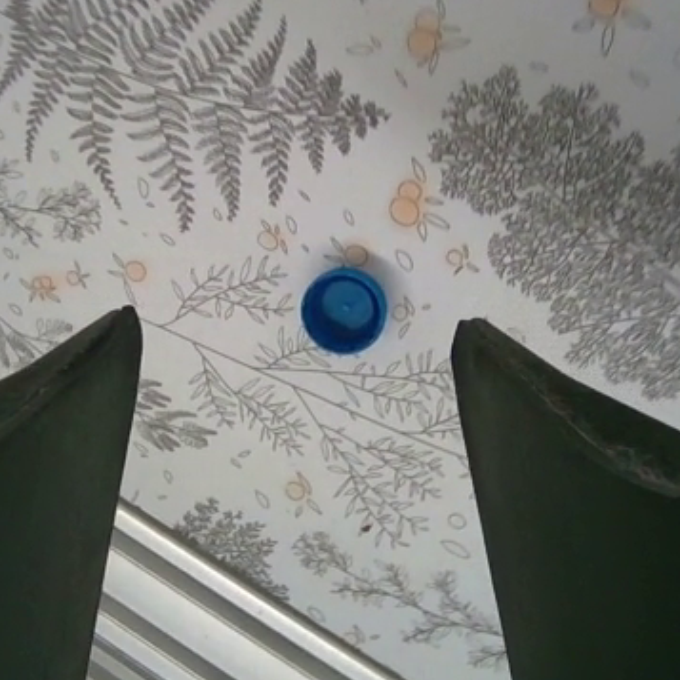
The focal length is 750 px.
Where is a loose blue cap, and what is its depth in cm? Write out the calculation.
Location: (343, 311)
Edges: (344, 267), (344, 355)
Apparent span = 355 - 267 = 88 px
Real span ≈ 3.2 cm
Distance from the camera = focal length · real span / apparent span = 750 · 3.2 / 88 = 27.3 cm
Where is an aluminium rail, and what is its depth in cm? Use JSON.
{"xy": [244, 599], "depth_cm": 30.5}
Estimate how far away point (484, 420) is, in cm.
12.3
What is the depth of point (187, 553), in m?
0.31
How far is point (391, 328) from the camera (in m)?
0.28
